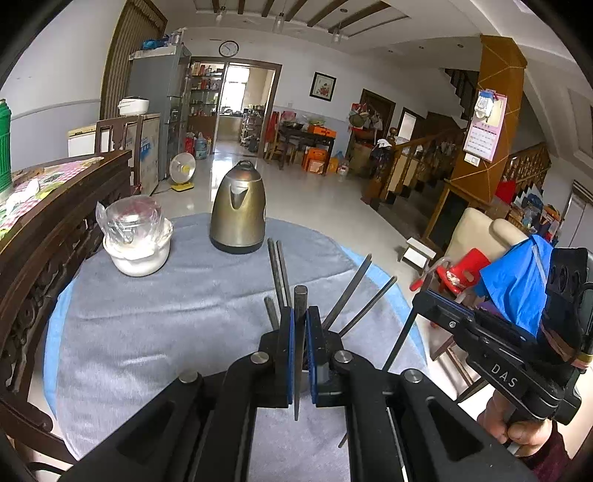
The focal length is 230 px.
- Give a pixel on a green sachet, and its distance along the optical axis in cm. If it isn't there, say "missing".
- missing
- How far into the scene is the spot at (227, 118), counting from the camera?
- ~411 centimeters
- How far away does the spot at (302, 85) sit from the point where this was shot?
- ~363 centimeters
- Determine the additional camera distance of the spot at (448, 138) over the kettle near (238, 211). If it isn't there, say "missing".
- ~231 centimeters
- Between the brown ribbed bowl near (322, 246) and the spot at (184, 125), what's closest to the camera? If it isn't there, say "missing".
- missing
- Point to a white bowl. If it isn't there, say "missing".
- (139, 256)
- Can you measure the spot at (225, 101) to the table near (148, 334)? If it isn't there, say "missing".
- ~495 centimeters
